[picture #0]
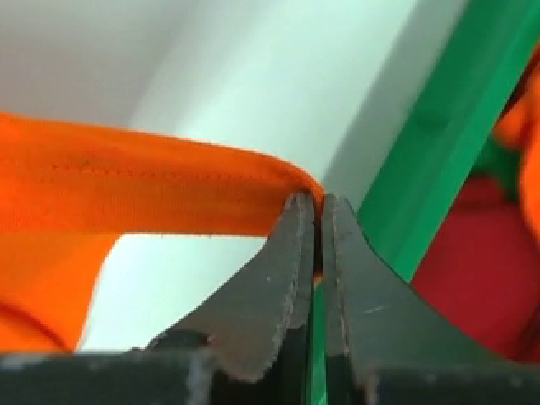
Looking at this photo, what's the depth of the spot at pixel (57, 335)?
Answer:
about 25.7 cm
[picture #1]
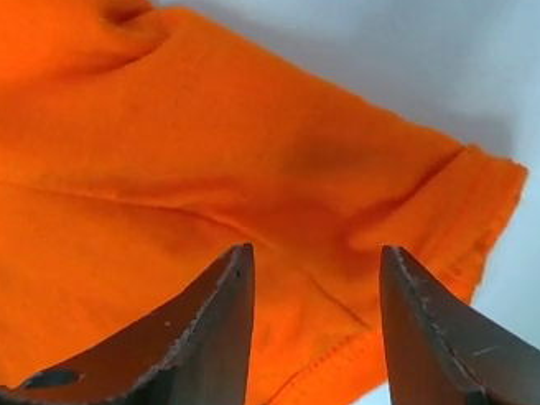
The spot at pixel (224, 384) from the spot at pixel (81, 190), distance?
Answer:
about 9.6 cm
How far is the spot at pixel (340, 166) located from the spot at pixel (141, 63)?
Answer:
about 6.2 cm
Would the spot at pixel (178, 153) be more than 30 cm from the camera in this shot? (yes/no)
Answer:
no
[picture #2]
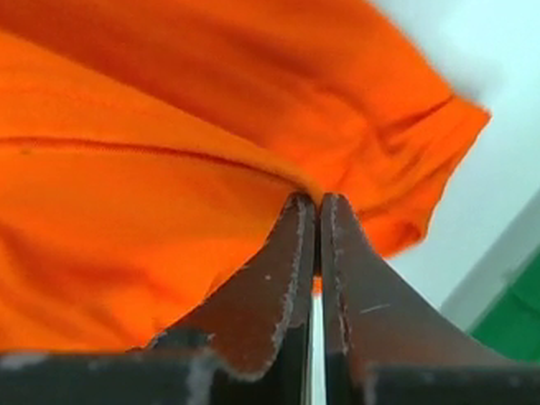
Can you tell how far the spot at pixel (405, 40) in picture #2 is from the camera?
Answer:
about 24.5 cm
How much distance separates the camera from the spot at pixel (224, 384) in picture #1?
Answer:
about 10.8 cm
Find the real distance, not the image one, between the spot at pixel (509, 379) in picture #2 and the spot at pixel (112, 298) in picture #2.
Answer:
about 24.0 cm
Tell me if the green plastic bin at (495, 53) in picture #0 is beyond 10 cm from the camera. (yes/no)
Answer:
yes
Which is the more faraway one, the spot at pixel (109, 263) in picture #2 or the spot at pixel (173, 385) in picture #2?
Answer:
the spot at pixel (109, 263) in picture #2
